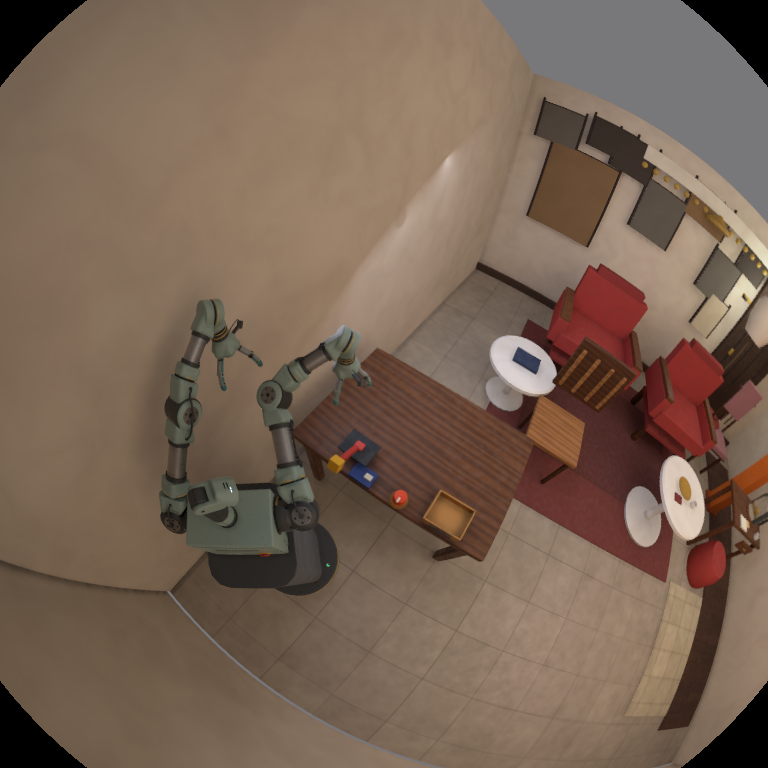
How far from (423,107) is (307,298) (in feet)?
4.417

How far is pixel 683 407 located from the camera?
89.25 inches

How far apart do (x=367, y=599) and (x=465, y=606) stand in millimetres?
724

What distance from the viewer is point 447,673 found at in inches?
51.72

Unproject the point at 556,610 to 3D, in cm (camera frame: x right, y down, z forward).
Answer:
(141.7, 186.1, 159.3)

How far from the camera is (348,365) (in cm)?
92.4

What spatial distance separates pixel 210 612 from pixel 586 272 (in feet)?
15.739

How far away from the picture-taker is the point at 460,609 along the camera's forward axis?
1.641 m

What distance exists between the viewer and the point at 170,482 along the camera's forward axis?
660 millimetres

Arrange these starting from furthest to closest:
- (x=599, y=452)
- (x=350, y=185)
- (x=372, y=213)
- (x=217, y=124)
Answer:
1. (x=599, y=452)
2. (x=372, y=213)
3. (x=350, y=185)
4. (x=217, y=124)

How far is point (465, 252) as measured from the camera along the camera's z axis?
347.6cm

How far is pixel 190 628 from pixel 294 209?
2.596 m

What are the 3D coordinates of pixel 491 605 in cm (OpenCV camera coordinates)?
(80.9, 166.8, 165.7)

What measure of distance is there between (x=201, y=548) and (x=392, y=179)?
6.241ft

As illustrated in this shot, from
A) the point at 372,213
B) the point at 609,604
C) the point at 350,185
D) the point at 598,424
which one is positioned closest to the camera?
the point at 350,185

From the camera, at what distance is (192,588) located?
1.466 m

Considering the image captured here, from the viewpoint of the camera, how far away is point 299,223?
1074 millimetres

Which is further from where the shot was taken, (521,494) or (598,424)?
(598,424)

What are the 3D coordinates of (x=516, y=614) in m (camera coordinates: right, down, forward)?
(1.023, 1.780, 1.601)

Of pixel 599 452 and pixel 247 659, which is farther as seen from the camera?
pixel 599 452

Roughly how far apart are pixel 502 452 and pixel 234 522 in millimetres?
1474

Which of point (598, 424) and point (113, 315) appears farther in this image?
point (598, 424)

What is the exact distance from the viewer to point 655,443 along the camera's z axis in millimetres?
2674
